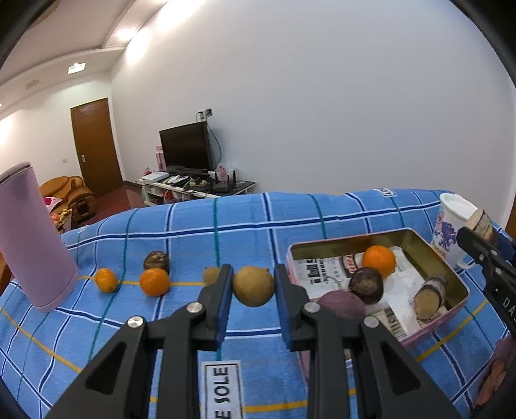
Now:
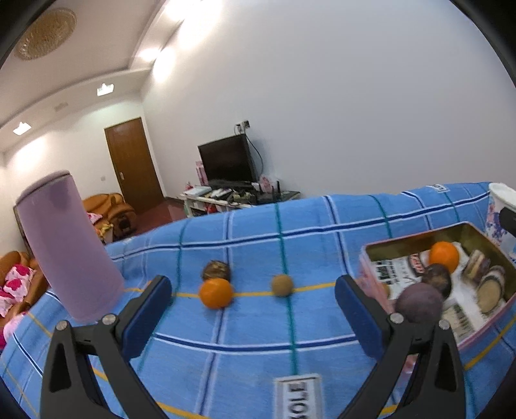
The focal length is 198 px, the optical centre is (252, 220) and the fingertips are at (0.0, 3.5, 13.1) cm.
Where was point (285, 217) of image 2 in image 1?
[222, 212]
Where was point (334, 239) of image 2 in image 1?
[267, 236]
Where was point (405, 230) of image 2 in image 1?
[342, 231]
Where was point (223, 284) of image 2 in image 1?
[161, 274]
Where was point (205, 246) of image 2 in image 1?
[148, 237]
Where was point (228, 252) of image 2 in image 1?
[167, 243]
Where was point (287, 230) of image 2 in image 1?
[222, 225]
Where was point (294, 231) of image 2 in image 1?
[229, 226]
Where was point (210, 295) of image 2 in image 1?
[149, 283]
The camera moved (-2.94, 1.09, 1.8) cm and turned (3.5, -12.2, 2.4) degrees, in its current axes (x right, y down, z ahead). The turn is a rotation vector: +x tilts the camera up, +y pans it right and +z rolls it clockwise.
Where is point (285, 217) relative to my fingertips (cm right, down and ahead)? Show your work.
In image 1: (222, 212)
Lens distortion: small
With the camera's turn undone = (222, 212) rotated by (-3.5, 12.2, -2.4) degrees = (264, 225)
Disparity in x = 264 - 285 = -21 px
Pixels from centre = 264 - 252 = 12 px
Depth = (focal length × move right - pixels from centre × move ahead) / disparity = (198 × (-2.94) - 12 × 1.8) / (-21) = (-582.12 - 21.6) / (-21) = -603.72 / (-21) = 28.7 cm
Right of the camera = (x - centre x) × depth / focal length = (285 - 252) × 28.7 / 198 = 4.8 cm
Down from the camera = (y - centre y) × depth / focal length = (217 - 220) × 28.7 / 198 = -0.4 cm
From the fingertips = (right, down, depth) - fingertips = (4.8, -0.4, 28.7) - (0.0, 3.5, 13.1) = (4.8, -3.9, 15.6) cm
Between the fingers? no
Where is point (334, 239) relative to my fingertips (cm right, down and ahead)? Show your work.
In image 1: (267, 236)
Lens distortion: too large to triangulate
Estimated depth ≈ 24.8 cm
Right of the camera ≈ 11.1 cm
Down from the camera ≈ 2.6 cm
From the fingertips = (right, down, depth) - fingertips = (11.1, 2.6, 24.8) - (0.0, 3.5, 13.1) = (11.1, -0.9, 11.7) cm
Between the fingers? no
